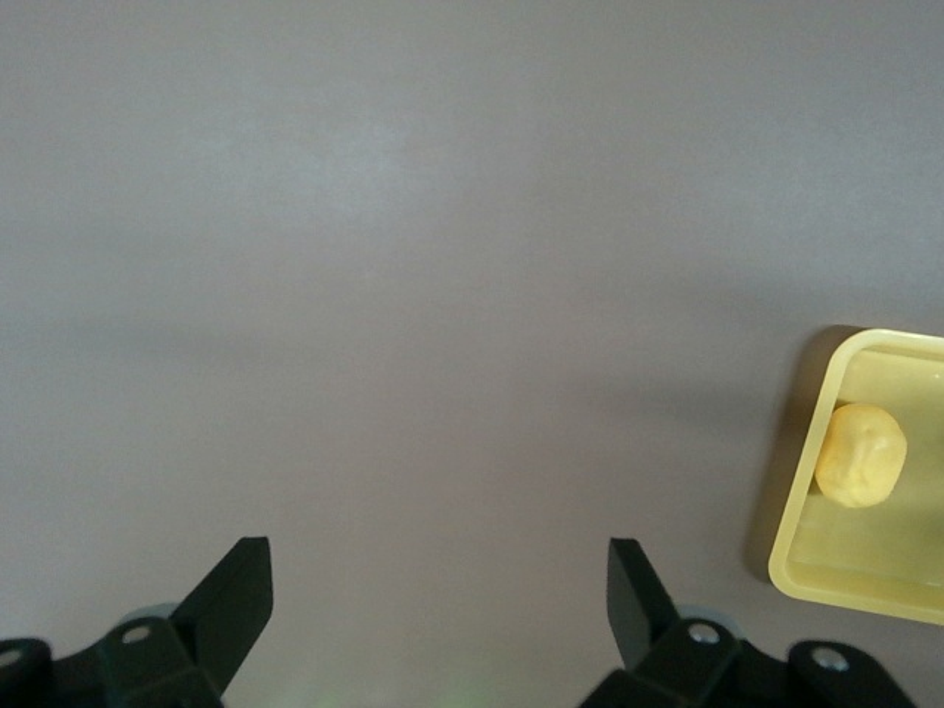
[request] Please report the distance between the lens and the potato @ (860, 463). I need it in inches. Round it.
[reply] 19 inches
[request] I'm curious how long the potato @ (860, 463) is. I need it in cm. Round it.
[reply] 9 centimeters
